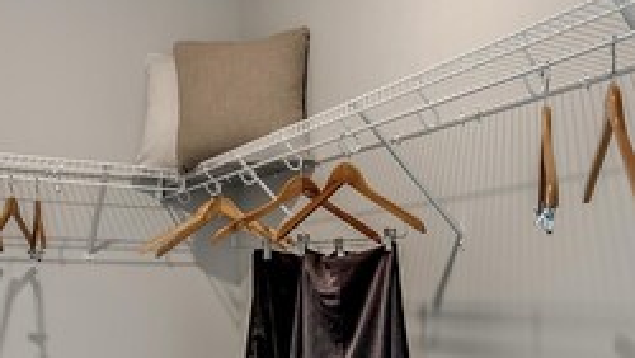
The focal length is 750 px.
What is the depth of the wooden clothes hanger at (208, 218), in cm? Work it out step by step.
Edge pixels: (146, 250), (271, 229)
True size ≈ 33.9 cm
Apparent size = √((271 − 146)² + (250 − 229)²) = 127 px
Distance = focal length × true size / apparent size = 750 × 33.9 / 127 = 200.2 cm
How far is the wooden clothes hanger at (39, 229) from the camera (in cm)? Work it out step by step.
Edge pixels: (34, 199), (42, 258)
True size ≈ 19.2 cm
Apparent size = √((42 − 34)² + (258 − 199)²) = 60 px
Distance = focal length × true size / apparent size = 750 × 19.2 / 60 = 240.0 cm
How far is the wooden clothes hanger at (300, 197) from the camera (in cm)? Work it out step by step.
Edge pixels: (215, 236), (380, 235)
True size ≈ 38.1 cm
Apparent size = √((380 − 215)² + (236 − 235)²) = 165 px
Distance = focal length × true size / apparent size = 750 × 38.1 / 165 = 173.2 cm
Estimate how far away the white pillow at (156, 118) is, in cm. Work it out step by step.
Edge pixels: (163, 52), (156, 169)
True size ≈ 39.6 cm
Apparent size = √((163 − 156)² + (169 − 52)²) = 117 px
Distance = focal length × true size / apparent size = 750 × 39.6 / 117 = 253.8 cm
